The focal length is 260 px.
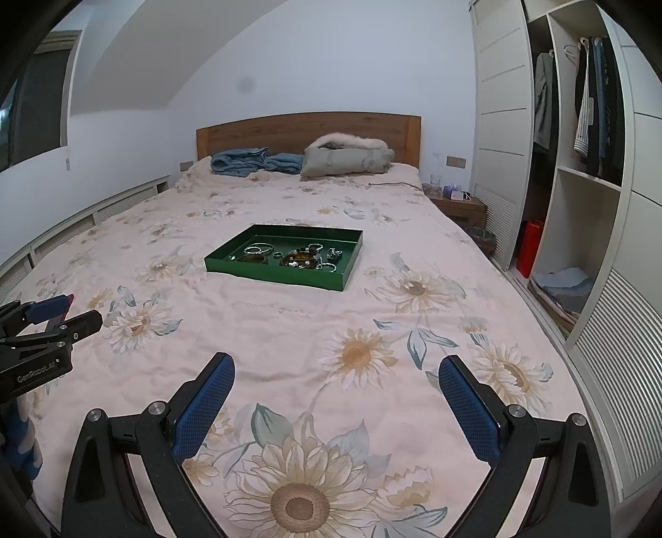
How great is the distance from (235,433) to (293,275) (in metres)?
0.287

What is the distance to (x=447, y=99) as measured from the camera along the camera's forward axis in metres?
1.464

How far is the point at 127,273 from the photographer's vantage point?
47.9 centimetres

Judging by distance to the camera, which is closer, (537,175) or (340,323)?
(340,323)

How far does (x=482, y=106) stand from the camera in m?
1.375

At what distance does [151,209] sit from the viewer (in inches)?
43.74

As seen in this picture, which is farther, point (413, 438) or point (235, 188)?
point (235, 188)

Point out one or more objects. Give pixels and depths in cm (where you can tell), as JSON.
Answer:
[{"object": "nightstand", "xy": [457, 207], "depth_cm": 154.3}, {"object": "open wardrobe", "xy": [579, 186]}, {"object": "green tray", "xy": [281, 278], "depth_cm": 45.3}]

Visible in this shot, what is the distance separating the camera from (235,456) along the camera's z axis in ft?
0.625

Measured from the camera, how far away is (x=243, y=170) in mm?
1529

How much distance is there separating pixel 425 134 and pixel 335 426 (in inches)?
79.76

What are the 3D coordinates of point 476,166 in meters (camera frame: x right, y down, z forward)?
(1.119, -0.930, 1.681)

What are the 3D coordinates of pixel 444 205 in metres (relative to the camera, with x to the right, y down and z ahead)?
(0.723, -0.517, 1.553)

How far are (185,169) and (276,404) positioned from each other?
8.179 feet

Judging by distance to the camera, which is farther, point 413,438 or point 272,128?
point 272,128

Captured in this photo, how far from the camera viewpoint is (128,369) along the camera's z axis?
10.11 inches

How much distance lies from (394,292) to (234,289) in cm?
28.0

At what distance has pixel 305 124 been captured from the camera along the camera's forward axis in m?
1.663
